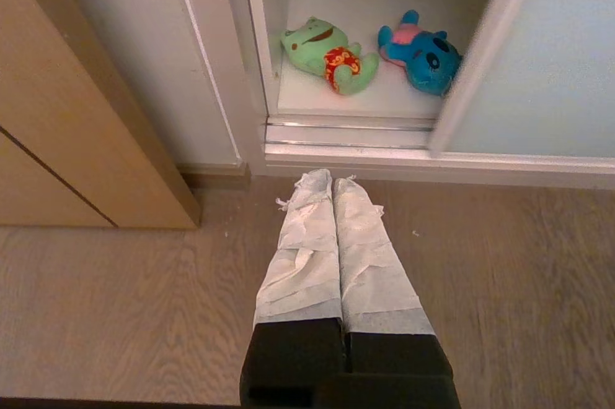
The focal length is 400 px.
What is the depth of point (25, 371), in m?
0.69
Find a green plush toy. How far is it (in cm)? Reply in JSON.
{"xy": [323, 57], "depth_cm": 75.4}
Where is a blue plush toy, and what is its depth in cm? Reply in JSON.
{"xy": [415, 47], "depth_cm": 73.6}
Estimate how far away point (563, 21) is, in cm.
45.7
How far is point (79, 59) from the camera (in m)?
0.38
